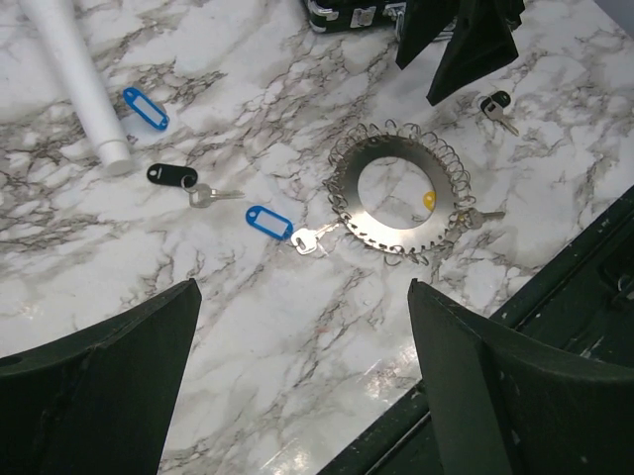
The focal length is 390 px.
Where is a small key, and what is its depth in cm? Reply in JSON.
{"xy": [493, 111], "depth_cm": 47.2}
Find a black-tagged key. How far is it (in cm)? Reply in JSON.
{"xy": [170, 175], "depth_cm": 37.3}
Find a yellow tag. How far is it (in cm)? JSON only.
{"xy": [430, 197], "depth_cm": 42.0}
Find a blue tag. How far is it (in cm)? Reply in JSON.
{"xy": [135, 98], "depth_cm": 37.0}
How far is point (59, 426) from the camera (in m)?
0.071
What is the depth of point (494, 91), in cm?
48.7
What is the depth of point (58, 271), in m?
0.333
